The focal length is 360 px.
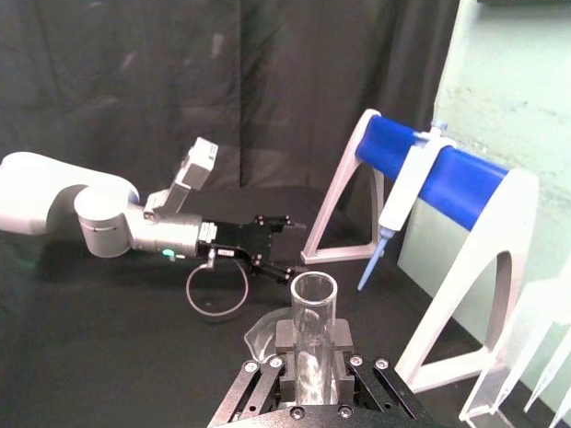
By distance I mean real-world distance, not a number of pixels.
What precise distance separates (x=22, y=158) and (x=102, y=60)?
1.136ft

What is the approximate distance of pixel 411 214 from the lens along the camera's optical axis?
1.047 metres

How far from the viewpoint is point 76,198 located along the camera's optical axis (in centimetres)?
43.0

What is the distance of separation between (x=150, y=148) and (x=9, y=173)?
1.322 ft

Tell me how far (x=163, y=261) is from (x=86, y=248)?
0.138 m

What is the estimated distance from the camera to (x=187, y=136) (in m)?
0.825

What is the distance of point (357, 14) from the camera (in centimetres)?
79.6

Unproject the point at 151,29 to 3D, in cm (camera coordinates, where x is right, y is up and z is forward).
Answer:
(-26.0, 35.8, 70.0)

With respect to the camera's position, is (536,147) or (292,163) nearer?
(536,147)

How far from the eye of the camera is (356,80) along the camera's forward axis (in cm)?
86.3

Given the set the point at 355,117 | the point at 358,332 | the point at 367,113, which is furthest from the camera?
the point at 355,117

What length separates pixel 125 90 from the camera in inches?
29.12

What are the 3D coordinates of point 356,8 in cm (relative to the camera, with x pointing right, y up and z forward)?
(15.6, 45.0, 79.0)

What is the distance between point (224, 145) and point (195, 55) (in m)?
0.207

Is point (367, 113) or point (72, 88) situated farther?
point (72, 88)

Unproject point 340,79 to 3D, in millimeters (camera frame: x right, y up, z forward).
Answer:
(130, 319, 859)

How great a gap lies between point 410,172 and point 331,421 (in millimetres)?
365

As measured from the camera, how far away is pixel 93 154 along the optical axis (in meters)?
0.782

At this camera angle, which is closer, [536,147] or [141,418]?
[141,418]

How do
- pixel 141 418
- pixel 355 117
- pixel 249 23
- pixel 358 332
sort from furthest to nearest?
pixel 355 117, pixel 249 23, pixel 358 332, pixel 141 418

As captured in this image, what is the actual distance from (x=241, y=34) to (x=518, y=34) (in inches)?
21.86

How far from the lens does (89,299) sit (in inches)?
20.06

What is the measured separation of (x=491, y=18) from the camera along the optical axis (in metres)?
0.759
